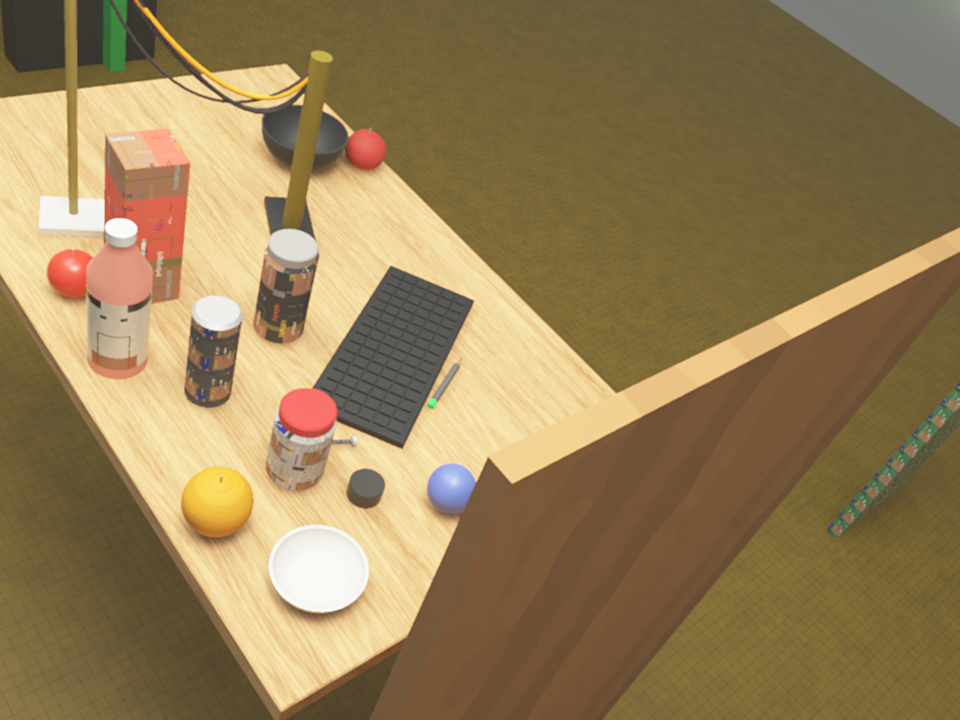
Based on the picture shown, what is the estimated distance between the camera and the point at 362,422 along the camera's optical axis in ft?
3.67

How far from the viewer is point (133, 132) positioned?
1.07 m

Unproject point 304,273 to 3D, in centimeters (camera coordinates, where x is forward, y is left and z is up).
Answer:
(111.4, 20.6, 10.2)

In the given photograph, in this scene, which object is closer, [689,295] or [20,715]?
[20,715]

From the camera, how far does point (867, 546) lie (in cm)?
250.0

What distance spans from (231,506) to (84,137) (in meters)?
0.72

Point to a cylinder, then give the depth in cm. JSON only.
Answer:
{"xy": [365, 488], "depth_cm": 104.3}

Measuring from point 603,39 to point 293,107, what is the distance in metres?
3.17

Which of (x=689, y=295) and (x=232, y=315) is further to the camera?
(x=689, y=295)

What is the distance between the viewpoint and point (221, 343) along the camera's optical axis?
3.329 feet

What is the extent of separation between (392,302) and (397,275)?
0.06 meters

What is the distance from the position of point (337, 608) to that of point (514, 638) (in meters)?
0.26

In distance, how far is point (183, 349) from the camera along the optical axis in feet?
3.74

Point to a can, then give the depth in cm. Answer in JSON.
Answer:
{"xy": [212, 351], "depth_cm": 102.0}

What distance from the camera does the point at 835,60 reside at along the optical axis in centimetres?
499.3

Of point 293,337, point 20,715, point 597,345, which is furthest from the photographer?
point 597,345

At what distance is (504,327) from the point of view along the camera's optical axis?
1336mm

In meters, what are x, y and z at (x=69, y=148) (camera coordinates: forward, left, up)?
(1.161, 0.503, 0.259)

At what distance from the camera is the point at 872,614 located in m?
2.34
